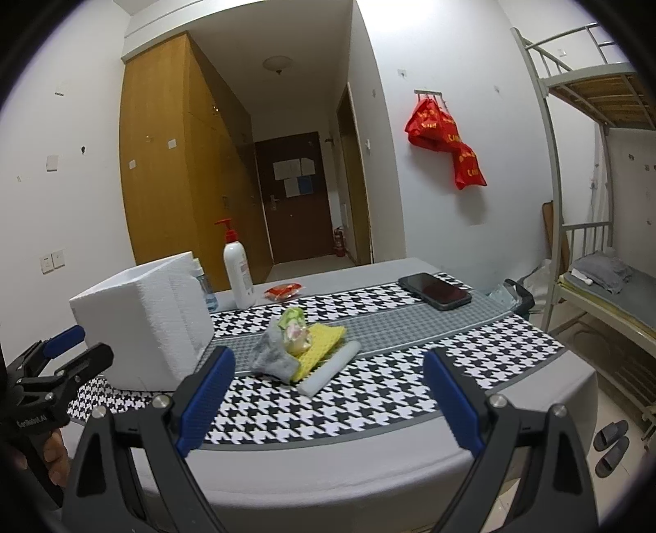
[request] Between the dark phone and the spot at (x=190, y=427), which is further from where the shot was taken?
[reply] the dark phone
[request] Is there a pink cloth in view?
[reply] no
